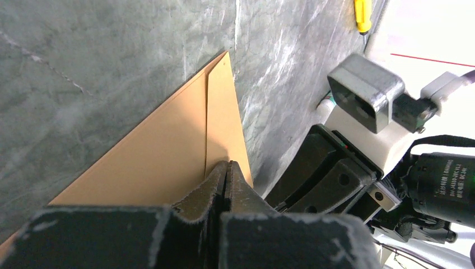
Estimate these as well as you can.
How far left or right of the fingertips is the yellow-handled screwdriver at pixel (362,23)? Tell me briefly.
Answer:
That's 17.9 cm to the right.
Measure the gap from the fingertips to the envelope at pixel (161,161). Tell me briefly.
Answer:
I'd put it at 5.4 cm.
Would the gripper still be short of the yellow-handled screwdriver at pixel (362,23) after advancing 10 cm in the direction it points? (yes/no)
Answer:
Yes
